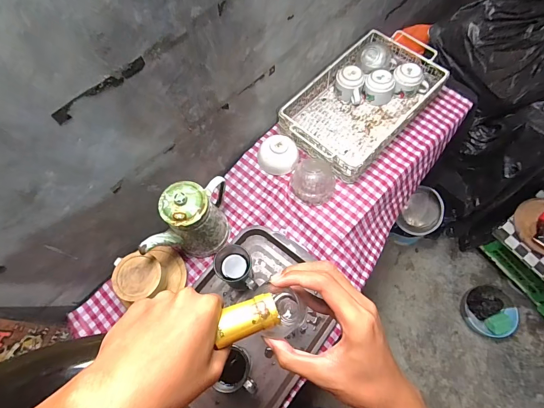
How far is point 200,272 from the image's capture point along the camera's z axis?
76.5 cm

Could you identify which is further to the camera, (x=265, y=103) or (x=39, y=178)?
(x=265, y=103)

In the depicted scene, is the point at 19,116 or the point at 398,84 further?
the point at 398,84

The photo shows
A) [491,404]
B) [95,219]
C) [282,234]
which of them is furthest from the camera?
[491,404]

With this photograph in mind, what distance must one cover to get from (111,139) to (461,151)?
105.9cm

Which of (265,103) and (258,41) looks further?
(265,103)

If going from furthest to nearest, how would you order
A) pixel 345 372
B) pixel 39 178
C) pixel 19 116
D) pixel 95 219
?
pixel 95 219 > pixel 39 178 > pixel 19 116 > pixel 345 372

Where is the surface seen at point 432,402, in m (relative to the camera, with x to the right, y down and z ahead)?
(0.668, 0.826, 1.297)

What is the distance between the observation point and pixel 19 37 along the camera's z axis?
1.107 ft

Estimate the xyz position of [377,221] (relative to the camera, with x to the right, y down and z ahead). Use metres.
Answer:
(0.278, 0.047, 0.824)

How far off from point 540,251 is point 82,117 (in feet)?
4.516

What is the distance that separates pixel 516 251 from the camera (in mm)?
1104

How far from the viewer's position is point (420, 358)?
133.1 cm

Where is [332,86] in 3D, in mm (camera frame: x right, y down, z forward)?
(181, -351, 930)

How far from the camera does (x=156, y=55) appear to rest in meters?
0.476

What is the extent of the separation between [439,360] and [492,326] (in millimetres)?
260

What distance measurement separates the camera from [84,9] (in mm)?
365

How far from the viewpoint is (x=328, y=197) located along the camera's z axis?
0.796 meters

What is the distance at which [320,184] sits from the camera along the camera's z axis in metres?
0.753

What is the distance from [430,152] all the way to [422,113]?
0.121m

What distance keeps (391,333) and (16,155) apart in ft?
4.758

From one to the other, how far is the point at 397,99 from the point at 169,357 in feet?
3.047

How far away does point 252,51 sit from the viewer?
63.6cm
